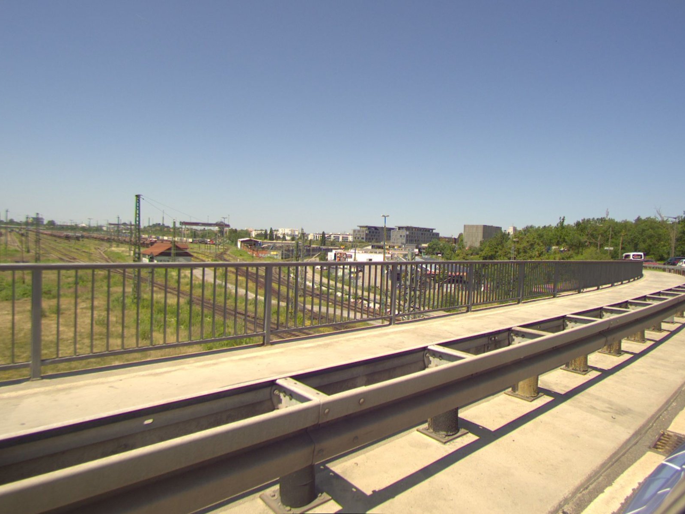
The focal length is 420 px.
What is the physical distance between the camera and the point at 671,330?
7579 millimetres

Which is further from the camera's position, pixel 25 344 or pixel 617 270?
pixel 25 344

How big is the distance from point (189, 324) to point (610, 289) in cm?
3751

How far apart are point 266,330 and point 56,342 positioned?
1907cm

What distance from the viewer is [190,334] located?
37.9m

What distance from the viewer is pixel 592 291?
44.9ft

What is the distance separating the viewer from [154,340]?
37.4 m

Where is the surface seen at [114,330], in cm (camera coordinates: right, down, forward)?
(-2231, 695, 4127)

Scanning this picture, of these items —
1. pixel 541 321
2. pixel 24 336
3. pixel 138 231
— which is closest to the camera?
pixel 541 321

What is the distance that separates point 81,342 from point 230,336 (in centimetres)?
1259

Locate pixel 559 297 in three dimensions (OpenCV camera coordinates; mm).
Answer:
(5810, 1039, 11511)

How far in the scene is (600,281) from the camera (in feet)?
49.5

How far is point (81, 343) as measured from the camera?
35.9 metres

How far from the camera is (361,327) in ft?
158

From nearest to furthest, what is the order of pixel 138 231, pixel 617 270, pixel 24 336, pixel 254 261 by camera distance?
pixel 254 261
pixel 617 270
pixel 24 336
pixel 138 231

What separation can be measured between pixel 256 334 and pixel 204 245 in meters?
25.5

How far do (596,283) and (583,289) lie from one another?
1599mm

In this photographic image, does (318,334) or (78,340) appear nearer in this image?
(78,340)

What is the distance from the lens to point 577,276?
42.6 feet

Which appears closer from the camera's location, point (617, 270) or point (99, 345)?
point (617, 270)

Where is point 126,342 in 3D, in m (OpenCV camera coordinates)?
(-18.75, 7.15, 36.58)

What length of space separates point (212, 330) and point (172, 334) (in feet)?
14.6

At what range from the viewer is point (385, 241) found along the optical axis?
47.4 metres
